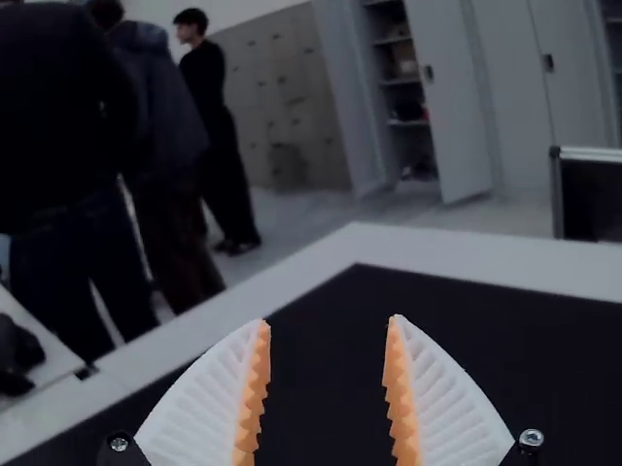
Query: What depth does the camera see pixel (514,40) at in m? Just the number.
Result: 3.17
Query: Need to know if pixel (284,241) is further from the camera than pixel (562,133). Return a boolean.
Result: true
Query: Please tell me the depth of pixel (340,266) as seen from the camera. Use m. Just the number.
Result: 1.14
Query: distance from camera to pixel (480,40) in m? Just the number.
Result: 3.36
